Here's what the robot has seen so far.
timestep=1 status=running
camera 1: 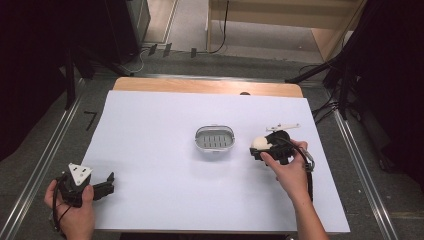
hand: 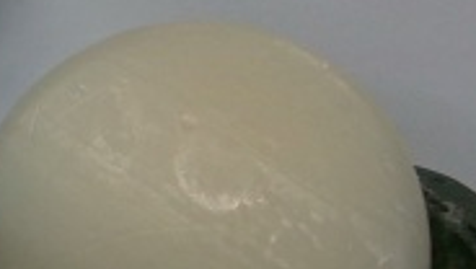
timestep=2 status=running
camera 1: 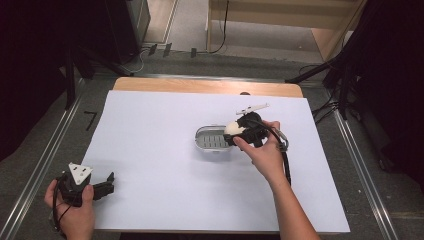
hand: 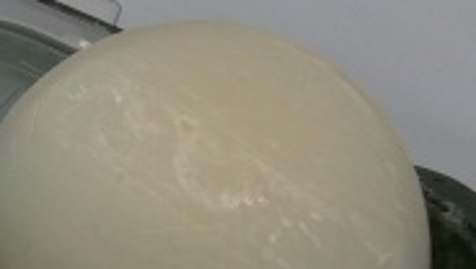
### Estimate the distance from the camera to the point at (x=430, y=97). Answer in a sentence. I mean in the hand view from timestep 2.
It's about 22.1cm away.

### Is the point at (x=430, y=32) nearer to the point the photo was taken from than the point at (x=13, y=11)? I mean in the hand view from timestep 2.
No

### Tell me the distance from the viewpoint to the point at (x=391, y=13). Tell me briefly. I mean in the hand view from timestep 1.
Roughly 17.7cm.

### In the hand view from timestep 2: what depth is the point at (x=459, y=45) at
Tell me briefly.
23.1cm or so.

